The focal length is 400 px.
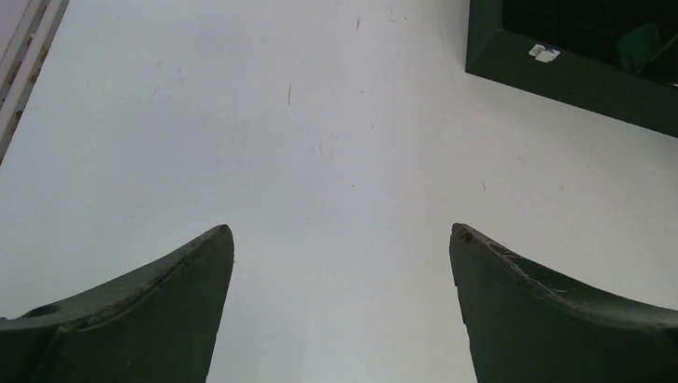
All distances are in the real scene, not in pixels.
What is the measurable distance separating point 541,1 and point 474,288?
52.3cm

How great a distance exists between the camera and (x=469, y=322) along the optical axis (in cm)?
12.7

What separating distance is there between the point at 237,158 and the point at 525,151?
1.099ft

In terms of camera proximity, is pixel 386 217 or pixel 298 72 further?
pixel 298 72

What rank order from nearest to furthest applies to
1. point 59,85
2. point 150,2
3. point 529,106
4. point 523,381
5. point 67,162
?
point 523,381, point 67,162, point 59,85, point 150,2, point 529,106

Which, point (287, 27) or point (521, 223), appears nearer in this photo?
point (521, 223)

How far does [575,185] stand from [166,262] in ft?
1.620

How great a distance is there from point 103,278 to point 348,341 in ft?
0.717

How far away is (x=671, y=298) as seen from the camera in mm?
445

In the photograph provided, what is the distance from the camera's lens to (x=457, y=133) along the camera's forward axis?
465mm

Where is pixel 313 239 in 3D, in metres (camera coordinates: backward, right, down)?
(-0.389, -0.024, 0.046)

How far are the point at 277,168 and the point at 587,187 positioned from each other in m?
0.370

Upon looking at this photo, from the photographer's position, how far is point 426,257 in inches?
15.94

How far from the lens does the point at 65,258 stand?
13.42 inches

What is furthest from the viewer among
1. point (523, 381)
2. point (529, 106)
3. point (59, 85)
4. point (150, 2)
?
point (529, 106)

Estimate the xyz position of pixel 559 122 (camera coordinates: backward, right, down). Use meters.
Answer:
(-0.503, 0.283, -0.089)

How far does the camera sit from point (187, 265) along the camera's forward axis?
0.107 m

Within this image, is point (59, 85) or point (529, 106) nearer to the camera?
point (59, 85)

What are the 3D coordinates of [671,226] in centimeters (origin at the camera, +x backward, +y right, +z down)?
(-48.1, 41.0, 4.3)

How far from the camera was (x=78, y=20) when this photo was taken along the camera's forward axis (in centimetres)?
42.2

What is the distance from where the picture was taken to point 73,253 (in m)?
0.343

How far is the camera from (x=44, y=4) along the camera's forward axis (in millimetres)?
442

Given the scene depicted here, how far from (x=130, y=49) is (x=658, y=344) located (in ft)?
1.591
